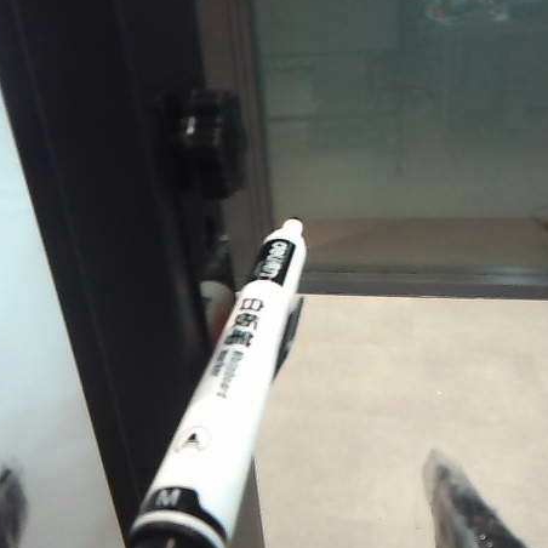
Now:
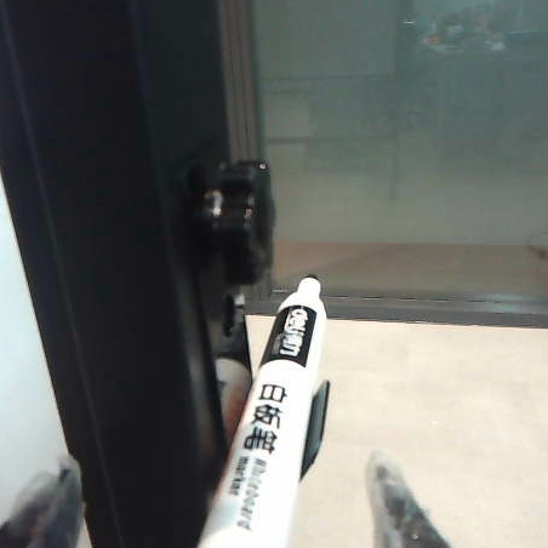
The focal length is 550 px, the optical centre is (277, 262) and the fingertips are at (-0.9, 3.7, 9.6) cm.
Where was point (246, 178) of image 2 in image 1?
[215, 101]
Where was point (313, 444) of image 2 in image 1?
[286, 344]
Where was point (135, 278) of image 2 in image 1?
[122, 191]
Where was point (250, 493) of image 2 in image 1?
[227, 374]
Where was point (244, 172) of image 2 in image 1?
[213, 96]
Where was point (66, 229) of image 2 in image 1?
[62, 150]
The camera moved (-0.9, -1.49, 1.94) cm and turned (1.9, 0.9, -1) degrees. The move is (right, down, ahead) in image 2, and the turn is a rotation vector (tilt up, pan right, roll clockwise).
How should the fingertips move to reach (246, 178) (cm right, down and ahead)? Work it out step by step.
In image 1: (215, 101)
Lens distortion: small
Corrected for the turn = (215, 101) rotated by (-1.9, -0.9, 1) degrees = (209, 119)
Parallax in y = 119 − 178 = -59 px
Pixels from centre = 119 − 262 = -143 px
Depth = (focal length × move down − pixels from centre × move ahead) ÷ parallax = (550 × (-1.49) − (-143) × 1.94) ÷ (-59) = (-819.5 − (-277.42)) ÷ (-59) = -542.08 ÷ (-59) = 9.2 cm
Right of the camera = (x − centre x) × depth ÷ focal length = (246 − 277) × 9.2 ÷ 550 = -0.5 cm
Down from the camera = (y − centre y) × depth ÷ focal length = (178 − 262) × 9.2 ÷ 550 = -1.4 cm
Offset = (right, down, depth) − fingertips = (-0.5, -1.4, 9.2) − (-0.9, 3.7, 9.6) = (0.4, -5.1, -0.4) cm
Between the fingers? no
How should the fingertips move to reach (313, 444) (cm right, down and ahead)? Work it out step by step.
In image 1: (286, 344)
Lens distortion: small
Corrected for the turn = (286, 344) rotated by (-1.9, -0.9, 1) degrees = (276, 363)
Parallax in y = 363 − 444 = -81 px
Pixels from centre = 363 − 262 = 101 px
Depth = (focal length × move down − pixels from centre × move ahead) ÷ parallax = (550 × (-1.49) − 101 × 1.94) ÷ (-81) = (-819.5 − 195.94) ÷ (-81) = -1015.44 ÷ (-81) = 12.5 cm
Right of the camera = (x − centre x) × depth ÷ focal length = (313 − 277) × 12.5 ÷ 550 = 0.8 cm
Down from the camera = (y − centre y) × depth ÷ focal length = (444 − 262) × 12.5 ÷ 550 = 4.1 cm
Offset = (right, down, depth) − fingertips = (0.8, 4.1, 12.5) − (-0.9, 3.7, 9.6) = (1.7, 0.4, 2.9) cm
Between the fingers? no
